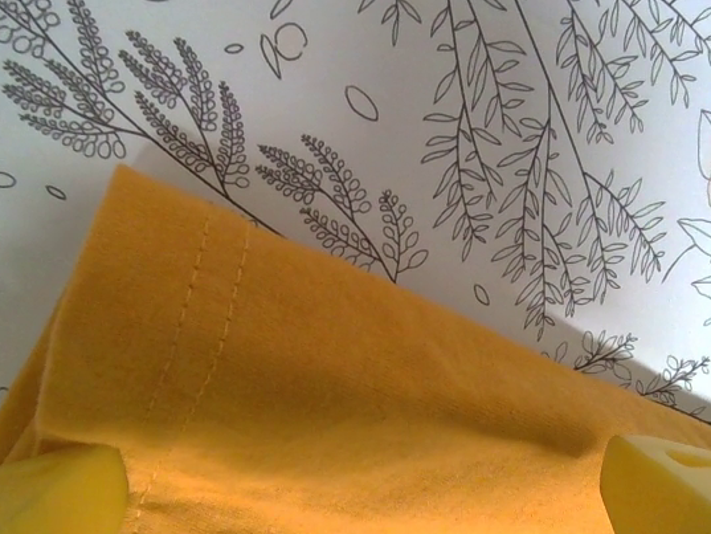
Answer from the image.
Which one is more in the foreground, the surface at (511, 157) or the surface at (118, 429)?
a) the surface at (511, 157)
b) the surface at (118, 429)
b

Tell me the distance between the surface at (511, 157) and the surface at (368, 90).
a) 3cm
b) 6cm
a

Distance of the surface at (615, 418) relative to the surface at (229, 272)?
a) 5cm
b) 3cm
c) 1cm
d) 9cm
d

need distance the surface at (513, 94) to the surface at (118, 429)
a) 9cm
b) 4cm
a

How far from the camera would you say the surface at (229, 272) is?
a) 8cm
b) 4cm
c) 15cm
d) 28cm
a

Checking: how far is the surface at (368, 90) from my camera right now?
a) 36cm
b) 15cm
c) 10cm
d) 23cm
c

